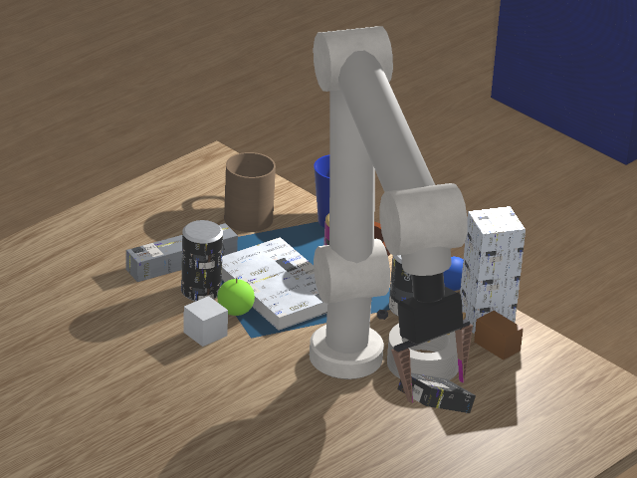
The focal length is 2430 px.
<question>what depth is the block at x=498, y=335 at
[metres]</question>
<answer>roughly 3.89 m</answer>
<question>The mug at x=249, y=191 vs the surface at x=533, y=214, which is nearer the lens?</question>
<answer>the mug at x=249, y=191</answer>
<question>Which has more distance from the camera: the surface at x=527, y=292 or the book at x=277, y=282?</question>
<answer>the surface at x=527, y=292</answer>
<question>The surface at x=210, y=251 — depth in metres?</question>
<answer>roughly 3.94 m</answer>
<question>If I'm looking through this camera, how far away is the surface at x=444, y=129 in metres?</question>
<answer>roughly 6.14 m</answer>
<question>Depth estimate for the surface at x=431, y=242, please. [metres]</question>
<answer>roughly 3.33 m</answer>
